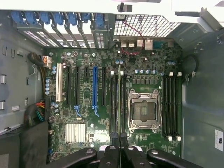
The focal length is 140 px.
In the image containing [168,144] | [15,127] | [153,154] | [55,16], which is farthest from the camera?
[168,144]

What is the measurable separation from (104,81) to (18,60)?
0.17 m

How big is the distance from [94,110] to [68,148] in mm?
111

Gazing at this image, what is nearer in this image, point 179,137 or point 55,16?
point 55,16

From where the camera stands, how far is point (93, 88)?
31.8 centimetres

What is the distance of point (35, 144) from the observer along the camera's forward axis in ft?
0.80

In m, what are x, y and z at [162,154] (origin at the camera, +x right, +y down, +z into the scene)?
(0.034, 0.045, 0.090)

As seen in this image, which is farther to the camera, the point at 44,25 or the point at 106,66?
the point at 106,66

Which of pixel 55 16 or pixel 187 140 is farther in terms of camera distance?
pixel 187 140

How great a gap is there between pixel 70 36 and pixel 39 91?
0.14 meters

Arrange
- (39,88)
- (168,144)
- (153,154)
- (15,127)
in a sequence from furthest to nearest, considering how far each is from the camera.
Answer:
(168,144) > (39,88) > (15,127) > (153,154)

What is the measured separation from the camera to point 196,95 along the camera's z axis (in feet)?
0.92

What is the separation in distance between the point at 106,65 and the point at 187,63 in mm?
183

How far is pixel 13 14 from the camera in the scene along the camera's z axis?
0.20 meters

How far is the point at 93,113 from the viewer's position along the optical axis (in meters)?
0.32

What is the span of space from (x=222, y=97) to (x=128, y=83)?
176 millimetres

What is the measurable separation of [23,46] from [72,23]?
108 mm

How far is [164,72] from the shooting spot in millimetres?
329

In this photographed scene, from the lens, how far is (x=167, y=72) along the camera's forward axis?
0.33 metres

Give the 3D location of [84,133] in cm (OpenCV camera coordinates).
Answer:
(-6.1, 10.9, 31.3)

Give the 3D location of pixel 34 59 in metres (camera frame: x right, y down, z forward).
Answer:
(-0.147, -0.049, 0.259)

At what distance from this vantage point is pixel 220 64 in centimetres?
21.3

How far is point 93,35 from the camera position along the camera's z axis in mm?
242
